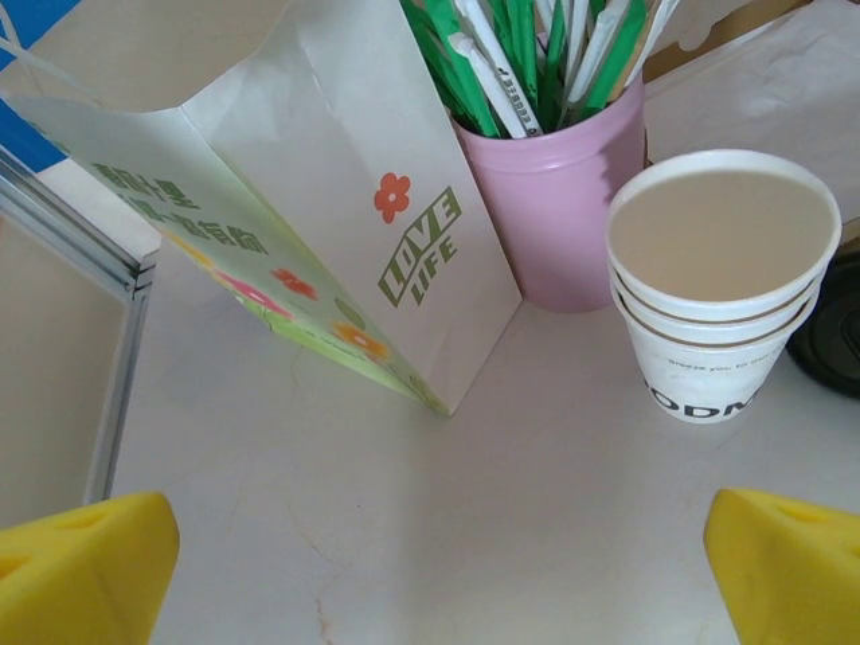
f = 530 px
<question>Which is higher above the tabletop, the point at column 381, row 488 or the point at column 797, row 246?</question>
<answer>the point at column 797, row 246</answer>
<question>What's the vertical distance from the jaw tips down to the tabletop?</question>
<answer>about 9.4 in</answer>
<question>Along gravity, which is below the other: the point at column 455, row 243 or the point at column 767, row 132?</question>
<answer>the point at column 767, row 132</answer>
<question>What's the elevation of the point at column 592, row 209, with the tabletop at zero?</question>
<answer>about 3.8 in</answer>
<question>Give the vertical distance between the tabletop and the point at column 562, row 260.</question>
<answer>about 2.2 in</answer>
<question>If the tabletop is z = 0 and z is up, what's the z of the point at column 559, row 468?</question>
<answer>about 0.0 in</answer>
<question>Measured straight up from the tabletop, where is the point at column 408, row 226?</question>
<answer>about 5.6 in</answer>
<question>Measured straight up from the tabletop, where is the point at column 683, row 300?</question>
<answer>about 5.6 in</answer>
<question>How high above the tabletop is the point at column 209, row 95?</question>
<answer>about 10.3 in</answer>
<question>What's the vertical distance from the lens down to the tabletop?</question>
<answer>about 13.0 in</answer>
